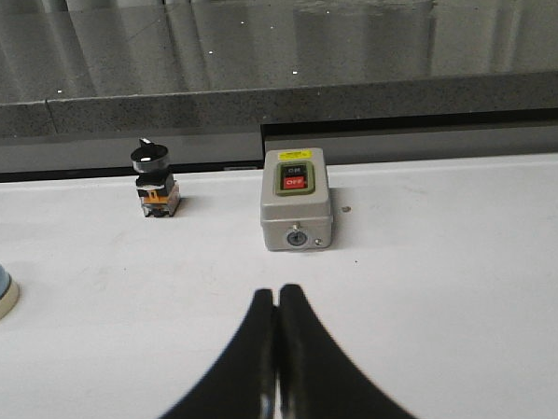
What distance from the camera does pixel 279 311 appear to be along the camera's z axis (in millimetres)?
98

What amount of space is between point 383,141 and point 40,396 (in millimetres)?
392

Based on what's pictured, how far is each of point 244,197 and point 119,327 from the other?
7.38 inches

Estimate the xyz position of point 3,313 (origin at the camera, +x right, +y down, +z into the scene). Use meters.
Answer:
(-0.209, 0.078, 0.352)

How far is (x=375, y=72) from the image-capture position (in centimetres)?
48.0

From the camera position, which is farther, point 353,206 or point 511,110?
point 511,110

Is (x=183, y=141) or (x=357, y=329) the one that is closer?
(x=357, y=329)

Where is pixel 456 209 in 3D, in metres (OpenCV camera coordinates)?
(0.164, 0.000, 0.429)

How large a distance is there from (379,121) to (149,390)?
0.352 metres

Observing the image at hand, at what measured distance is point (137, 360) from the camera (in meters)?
0.311

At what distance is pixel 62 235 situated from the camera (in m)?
0.441

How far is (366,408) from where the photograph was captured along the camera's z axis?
2.58 inches

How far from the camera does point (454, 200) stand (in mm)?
442

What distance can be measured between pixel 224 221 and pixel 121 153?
0.563 feet

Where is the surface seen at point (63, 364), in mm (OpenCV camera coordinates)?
(-144, 103, 312)

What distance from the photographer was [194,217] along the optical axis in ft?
1.474

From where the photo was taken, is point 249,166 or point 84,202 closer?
point 84,202

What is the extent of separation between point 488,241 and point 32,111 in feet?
1.525

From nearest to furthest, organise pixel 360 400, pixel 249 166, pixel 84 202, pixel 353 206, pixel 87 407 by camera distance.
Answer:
1. pixel 360 400
2. pixel 87 407
3. pixel 353 206
4. pixel 84 202
5. pixel 249 166

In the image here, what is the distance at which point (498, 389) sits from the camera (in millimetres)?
275

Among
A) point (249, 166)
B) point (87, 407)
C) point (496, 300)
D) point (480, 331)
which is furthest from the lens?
point (249, 166)

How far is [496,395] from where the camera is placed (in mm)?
272

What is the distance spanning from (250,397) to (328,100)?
0.424m
